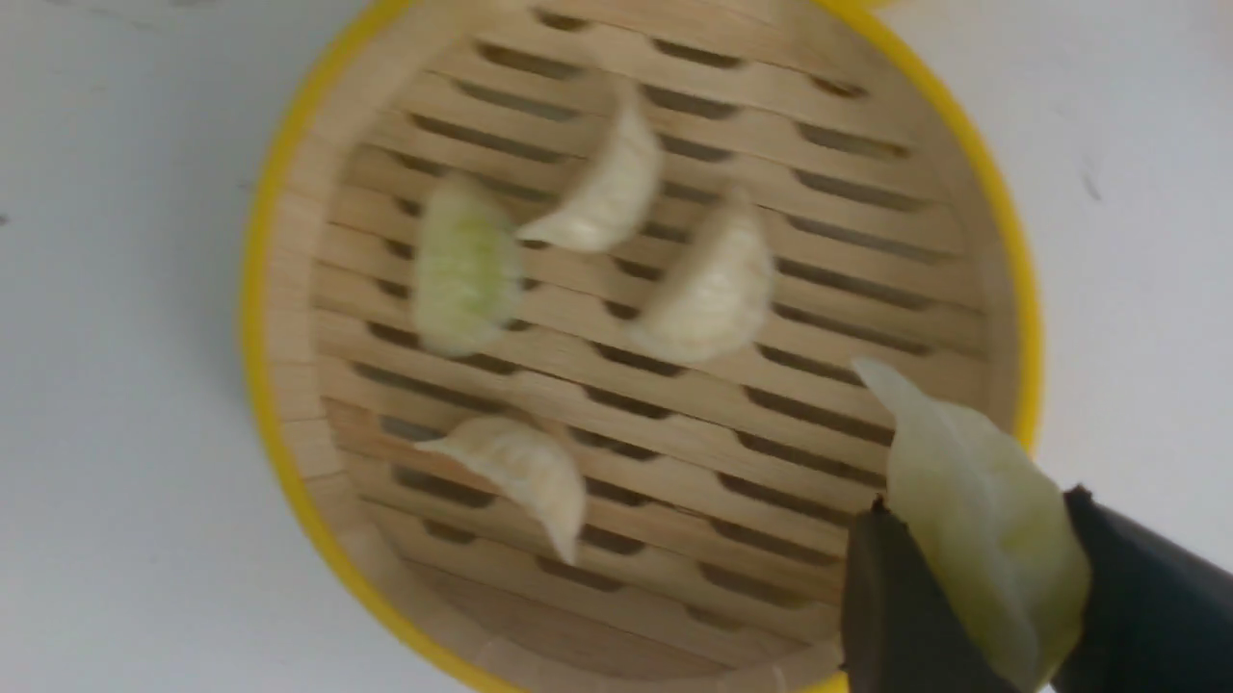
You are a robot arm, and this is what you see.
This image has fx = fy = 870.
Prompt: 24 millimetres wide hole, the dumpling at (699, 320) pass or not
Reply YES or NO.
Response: NO

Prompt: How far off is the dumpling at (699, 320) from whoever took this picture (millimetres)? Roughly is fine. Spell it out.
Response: two hundred fifty-six millimetres

